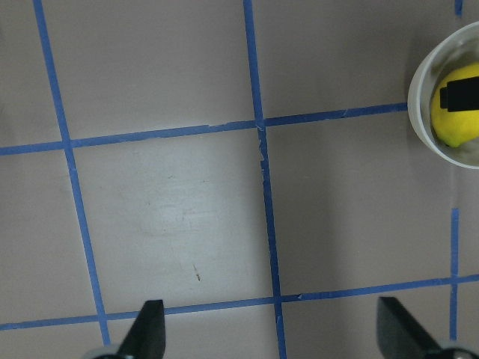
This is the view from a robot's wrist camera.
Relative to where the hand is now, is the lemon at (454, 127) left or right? Right.
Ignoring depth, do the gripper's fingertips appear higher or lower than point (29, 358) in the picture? Higher.
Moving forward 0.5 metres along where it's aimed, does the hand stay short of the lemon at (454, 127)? No.
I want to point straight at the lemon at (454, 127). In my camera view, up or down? Up.
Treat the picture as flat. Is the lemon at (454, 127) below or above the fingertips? Above.
